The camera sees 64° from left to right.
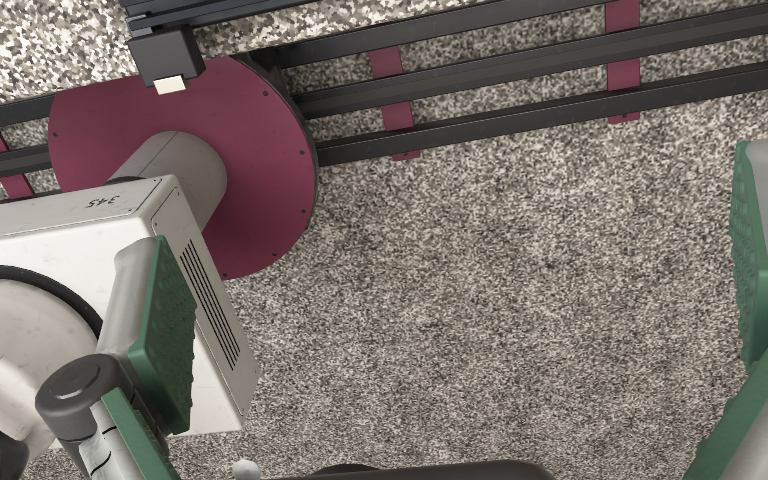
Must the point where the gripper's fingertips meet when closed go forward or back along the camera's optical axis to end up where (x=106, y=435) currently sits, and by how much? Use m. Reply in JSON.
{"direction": "back", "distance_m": 0.054}

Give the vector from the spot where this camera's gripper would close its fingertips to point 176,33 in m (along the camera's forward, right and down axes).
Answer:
(0.392, -0.197, -0.181)

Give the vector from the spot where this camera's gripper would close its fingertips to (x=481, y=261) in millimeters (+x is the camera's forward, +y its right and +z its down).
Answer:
(1302, 216, 53)

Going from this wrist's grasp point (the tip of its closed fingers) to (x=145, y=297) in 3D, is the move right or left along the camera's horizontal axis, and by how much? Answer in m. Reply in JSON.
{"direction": "left", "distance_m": 0.066}

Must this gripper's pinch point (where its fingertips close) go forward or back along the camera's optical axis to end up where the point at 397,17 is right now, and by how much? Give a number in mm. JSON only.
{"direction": "forward", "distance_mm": 444}

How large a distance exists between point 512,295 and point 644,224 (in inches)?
13.42

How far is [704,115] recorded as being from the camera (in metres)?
1.239

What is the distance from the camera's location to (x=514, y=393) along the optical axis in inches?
66.19

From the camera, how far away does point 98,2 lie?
609 mm

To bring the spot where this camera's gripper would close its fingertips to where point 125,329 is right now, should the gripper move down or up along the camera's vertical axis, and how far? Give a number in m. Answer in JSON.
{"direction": "down", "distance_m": 0.020}

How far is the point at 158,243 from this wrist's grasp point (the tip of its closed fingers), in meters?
0.071

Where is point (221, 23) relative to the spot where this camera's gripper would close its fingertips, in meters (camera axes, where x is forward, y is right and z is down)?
(0.455, -0.174, -0.212)

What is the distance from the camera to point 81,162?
109.3 centimetres

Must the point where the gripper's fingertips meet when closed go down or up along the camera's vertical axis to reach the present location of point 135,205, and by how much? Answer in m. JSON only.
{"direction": "up", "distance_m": 0.032}

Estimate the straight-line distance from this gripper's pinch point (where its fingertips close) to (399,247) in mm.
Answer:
1297

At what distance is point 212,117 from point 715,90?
0.925 m

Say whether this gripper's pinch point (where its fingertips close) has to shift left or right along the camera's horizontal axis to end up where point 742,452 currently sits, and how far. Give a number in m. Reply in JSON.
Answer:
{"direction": "right", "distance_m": 0.031}

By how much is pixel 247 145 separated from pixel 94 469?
0.986 metres

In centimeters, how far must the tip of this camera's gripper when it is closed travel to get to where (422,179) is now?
120.7

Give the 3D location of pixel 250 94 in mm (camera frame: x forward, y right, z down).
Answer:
(1006, -216, -236)
